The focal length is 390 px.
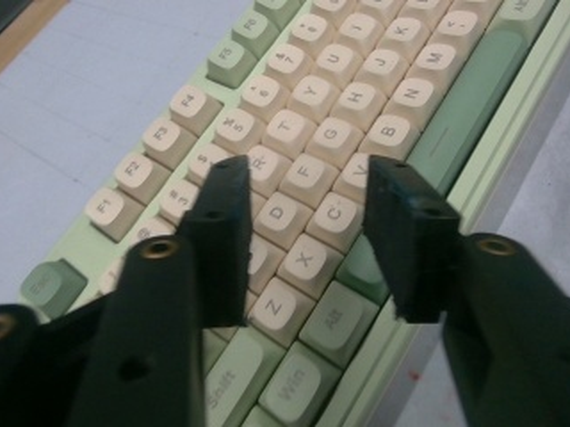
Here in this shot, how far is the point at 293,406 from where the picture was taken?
0.113m

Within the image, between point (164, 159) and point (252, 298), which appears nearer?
point (252, 298)

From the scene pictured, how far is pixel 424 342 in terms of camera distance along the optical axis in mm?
135

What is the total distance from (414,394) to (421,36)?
0.457 ft

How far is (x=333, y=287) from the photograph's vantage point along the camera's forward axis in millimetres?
126

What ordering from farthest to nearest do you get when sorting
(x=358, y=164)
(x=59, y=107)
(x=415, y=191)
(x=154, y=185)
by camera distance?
(x=59, y=107) > (x=154, y=185) > (x=358, y=164) > (x=415, y=191)

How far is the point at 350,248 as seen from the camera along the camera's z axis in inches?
5.23

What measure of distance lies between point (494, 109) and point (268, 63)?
0.093 meters

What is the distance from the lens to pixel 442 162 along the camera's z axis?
0.433ft

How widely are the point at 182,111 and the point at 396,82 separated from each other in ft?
0.298

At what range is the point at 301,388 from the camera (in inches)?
4.51

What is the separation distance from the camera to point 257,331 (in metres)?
0.128

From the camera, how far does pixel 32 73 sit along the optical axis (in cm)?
28.9

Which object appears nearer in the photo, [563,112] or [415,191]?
[415,191]

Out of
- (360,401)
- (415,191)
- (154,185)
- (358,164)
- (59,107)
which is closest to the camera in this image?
(415,191)

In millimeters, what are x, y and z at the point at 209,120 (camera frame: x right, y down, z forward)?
(-33, -41, 171)

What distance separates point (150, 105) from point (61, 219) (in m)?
0.084

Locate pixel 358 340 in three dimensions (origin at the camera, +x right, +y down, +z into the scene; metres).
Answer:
(0.023, 0.040, 0.121)

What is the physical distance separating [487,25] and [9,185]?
27.6 centimetres

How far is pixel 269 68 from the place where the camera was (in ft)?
0.551

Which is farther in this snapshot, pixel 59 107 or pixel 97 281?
pixel 59 107

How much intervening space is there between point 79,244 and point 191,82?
0.090 m

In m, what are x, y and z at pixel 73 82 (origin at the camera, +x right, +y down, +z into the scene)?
(-0.147, -0.091, 0.268)
